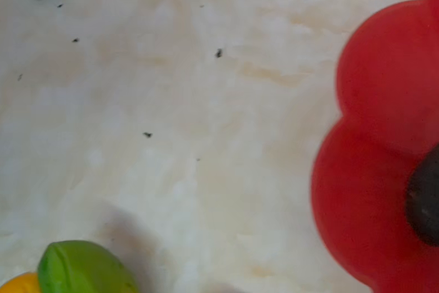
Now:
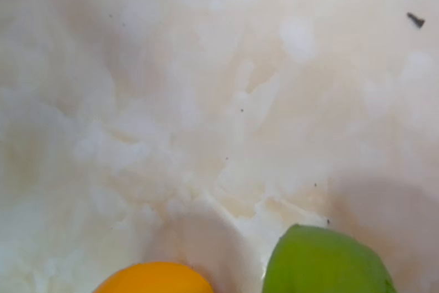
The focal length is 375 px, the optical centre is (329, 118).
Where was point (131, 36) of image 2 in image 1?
[9, 179]
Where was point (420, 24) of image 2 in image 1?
[149, 136]
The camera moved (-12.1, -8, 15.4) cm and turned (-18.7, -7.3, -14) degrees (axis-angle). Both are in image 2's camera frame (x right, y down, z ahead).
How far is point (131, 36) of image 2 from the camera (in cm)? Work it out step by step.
Same point in image 1: (9, 179)
Lens distortion: small, but non-square pixels can throw off triangulation
Depth ~ 15.7 cm
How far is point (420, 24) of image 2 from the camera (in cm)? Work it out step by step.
Same point in image 1: (149, 136)
Lens distortion: small, but non-square pixels can throw off triangulation
Depth ~ 13.2 cm
